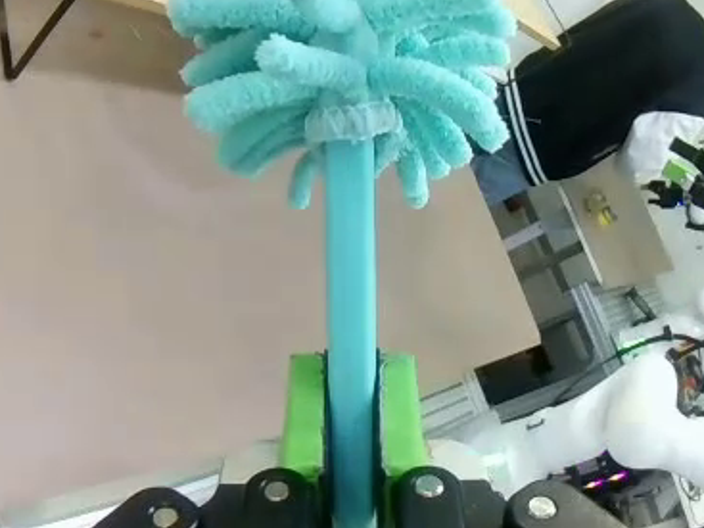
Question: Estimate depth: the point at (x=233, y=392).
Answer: I'd estimate 29.1 inches.

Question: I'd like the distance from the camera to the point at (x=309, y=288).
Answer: Approximately 35.2 inches.

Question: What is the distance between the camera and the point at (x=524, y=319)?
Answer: 50.9 inches.

